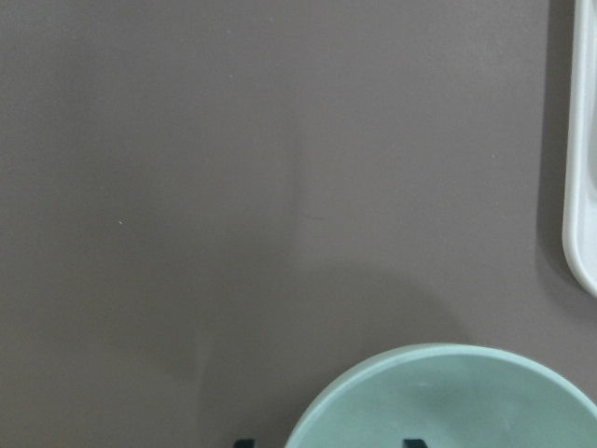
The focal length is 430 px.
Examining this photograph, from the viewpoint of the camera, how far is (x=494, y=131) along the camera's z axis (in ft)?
0.684

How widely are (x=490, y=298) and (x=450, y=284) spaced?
0.067 feet

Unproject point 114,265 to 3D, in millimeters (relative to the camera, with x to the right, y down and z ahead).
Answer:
(-85, 18, 200)

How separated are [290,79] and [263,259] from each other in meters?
0.086

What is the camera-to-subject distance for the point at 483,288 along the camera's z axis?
0.678ft

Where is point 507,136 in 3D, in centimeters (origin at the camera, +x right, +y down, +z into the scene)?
(10.1, -4.3, 20.9)

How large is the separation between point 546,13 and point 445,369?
177mm

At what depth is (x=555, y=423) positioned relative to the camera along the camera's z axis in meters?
0.186

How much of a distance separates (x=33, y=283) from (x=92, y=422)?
69 millimetres

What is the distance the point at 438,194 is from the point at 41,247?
0.614 ft

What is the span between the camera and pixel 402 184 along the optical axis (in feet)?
0.677

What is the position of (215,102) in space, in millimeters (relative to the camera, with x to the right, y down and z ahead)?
(-39, -58, 204)

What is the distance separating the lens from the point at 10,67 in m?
0.201

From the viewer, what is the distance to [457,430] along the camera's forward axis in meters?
0.197

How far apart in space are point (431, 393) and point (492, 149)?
117mm

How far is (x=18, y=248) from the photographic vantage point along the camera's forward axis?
199mm

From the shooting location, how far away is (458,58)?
20.9cm

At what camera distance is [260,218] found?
203mm
